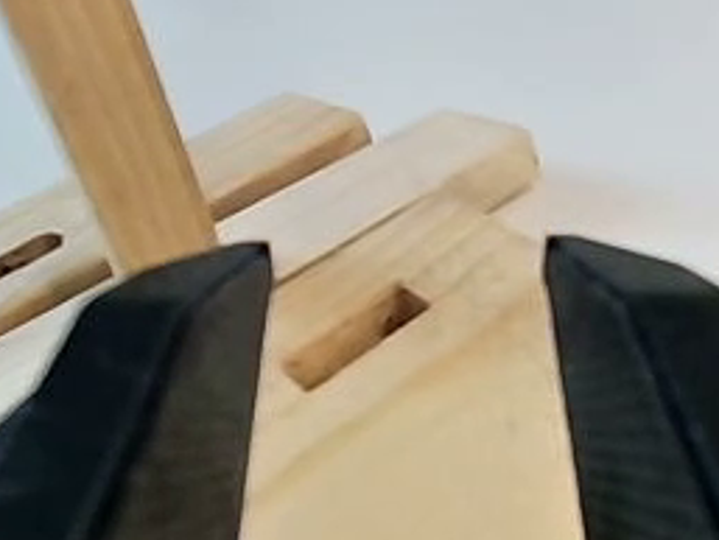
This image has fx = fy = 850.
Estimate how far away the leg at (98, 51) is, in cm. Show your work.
Real size ≈ 2.3 cm
Endpoints: (28, 79), (143, 35)
Size in pixels = √((143 − 28)² + (79 − 35)²) = 123 px
Distance from the camera = focal length × real size / size in pixels = 850 × 2.3 / 123 = 15.9 cm
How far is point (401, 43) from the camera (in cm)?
34.5
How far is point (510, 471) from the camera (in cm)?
14.9
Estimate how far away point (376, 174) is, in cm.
23.2
